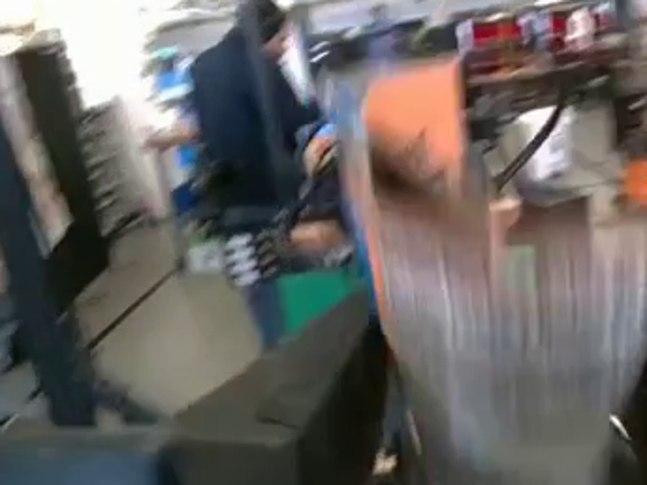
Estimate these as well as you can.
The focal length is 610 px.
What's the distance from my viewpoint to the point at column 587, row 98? 4.43 m
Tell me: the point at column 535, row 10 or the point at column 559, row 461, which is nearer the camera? the point at column 559, row 461
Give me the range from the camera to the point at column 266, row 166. 2.28 m
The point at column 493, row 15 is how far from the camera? 4.33 m
